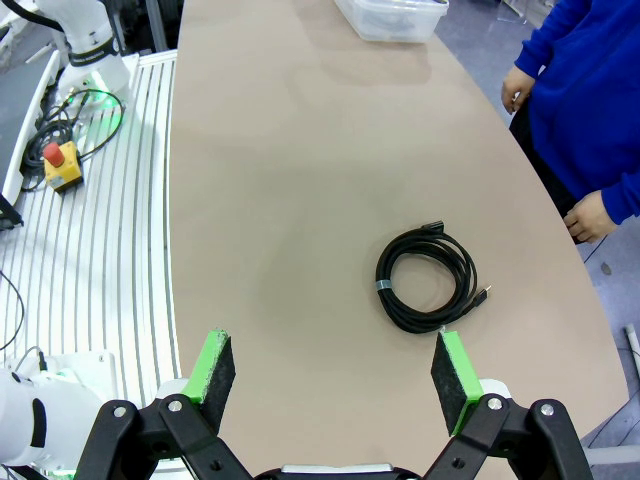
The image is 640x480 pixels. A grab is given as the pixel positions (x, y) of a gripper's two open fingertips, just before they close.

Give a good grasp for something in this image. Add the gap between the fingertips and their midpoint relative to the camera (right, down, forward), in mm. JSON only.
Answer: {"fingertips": [[438, 286], [472, 330]], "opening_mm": 69, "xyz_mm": [165, 72, 418]}

